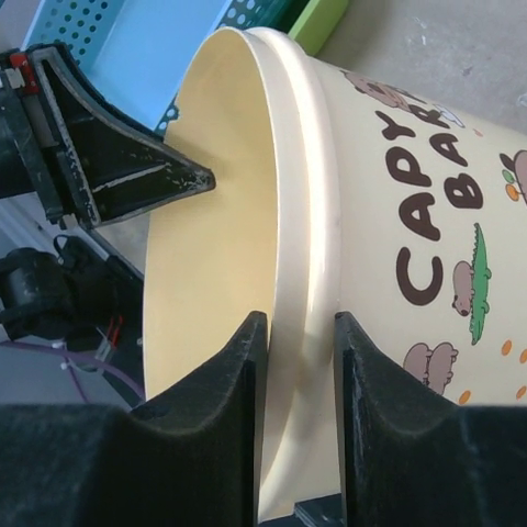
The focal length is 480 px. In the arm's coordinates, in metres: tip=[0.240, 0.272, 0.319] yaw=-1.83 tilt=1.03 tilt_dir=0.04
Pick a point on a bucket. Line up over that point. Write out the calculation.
Bucket: at (395, 213)
Spot straight below the gripper: (301, 320)
Gap right in the picture ~ 0.021 m
Gap up in the picture ~ 0.038 m
Picture right, in the arm's axes = (cos(yaw), sin(yaw)) = (cos(-1.83), sin(-1.83)) = (-0.256, -0.967)
Picture up, in the arm's axes = (-sin(yaw), cos(yaw)) = (0.967, -0.256)
Move = gap right * picture right + gap up * picture up = 0.021 * (-0.256, -0.967) + 0.038 * (0.967, -0.256) = (0.031, -0.030) m
Target = tip + move = (0.240, 0.272) + (0.031, -0.030) = (0.271, 0.242) m
Length of the move = sqrt(0.031**2 + (-0.030)**2) = 0.043 m
Lined up already (within 0.02 m)? 0.043 >= 0.02, so no
